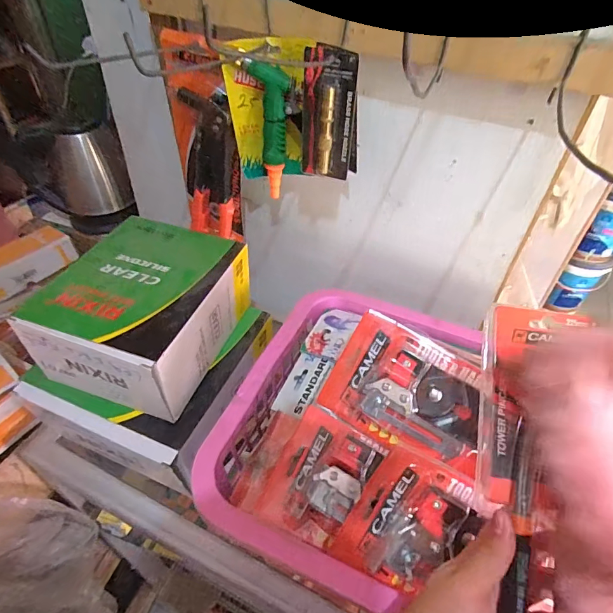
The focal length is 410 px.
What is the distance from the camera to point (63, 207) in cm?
89.7

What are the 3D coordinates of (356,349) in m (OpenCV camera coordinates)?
(0.048, 0.041, 0.386)

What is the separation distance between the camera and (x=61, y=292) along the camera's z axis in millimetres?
385

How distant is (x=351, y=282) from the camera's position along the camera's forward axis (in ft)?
2.209

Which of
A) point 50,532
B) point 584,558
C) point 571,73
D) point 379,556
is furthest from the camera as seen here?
point 50,532

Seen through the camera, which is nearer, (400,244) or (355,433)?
(355,433)

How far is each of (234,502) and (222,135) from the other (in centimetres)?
44.9

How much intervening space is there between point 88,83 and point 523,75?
2.478ft

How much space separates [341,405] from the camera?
0.384m

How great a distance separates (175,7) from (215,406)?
482 mm

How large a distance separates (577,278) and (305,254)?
2164mm

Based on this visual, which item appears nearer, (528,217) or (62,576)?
(528,217)

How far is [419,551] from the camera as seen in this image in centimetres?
30.5

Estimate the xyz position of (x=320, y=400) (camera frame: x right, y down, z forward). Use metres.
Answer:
(0.014, 0.090, 0.388)

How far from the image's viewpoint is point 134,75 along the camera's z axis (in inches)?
26.48

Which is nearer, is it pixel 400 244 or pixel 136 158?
pixel 400 244

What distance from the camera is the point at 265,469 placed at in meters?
0.375

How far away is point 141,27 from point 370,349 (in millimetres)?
592

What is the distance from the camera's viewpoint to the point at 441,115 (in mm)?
470

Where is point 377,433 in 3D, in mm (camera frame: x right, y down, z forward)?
(66, 118, 380)

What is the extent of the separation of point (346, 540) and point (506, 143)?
436 millimetres

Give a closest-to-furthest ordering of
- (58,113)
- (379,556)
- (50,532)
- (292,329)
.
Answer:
(379,556), (292,329), (50,532), (58,113)

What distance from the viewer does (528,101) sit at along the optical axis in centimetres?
42.1
